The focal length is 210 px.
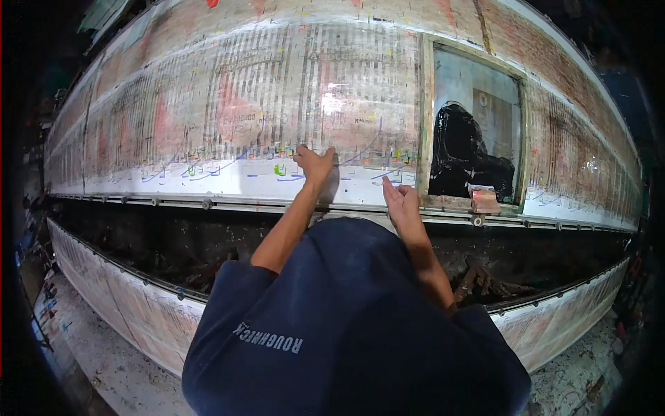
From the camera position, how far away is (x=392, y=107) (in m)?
0.563

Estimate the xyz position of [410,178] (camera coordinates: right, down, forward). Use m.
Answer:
(0.213, -0.106, 0.613)

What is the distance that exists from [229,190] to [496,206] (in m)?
0.884

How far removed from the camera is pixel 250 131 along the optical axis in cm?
58.6

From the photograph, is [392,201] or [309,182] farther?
[392,201]

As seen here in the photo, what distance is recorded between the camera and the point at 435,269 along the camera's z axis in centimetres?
41.0

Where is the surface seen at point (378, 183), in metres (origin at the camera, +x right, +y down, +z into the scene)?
(0.114, -0.090, 0.615)

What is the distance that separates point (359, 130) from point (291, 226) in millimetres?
348

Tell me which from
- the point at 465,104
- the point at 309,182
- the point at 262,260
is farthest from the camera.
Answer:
the point at 465,104

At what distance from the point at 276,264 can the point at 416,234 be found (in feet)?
0.979

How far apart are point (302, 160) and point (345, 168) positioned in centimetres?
14.3

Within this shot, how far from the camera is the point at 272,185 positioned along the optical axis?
626mm

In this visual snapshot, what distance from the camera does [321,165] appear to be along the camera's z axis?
1.591ft

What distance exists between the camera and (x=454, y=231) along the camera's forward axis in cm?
145.2

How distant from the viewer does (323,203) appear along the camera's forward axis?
2.028 ft

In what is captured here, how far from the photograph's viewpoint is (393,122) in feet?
1.875

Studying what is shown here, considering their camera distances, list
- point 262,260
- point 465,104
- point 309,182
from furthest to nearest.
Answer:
point 465,104, point 309,182, point 262,260

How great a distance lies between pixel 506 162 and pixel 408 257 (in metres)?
0.545

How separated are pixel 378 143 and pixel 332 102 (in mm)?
183

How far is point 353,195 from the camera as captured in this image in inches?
24.87

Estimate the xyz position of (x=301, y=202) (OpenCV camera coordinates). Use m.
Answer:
(-0.080, -0.025, 0.443)

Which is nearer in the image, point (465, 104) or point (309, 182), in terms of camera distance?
point (309, 182)
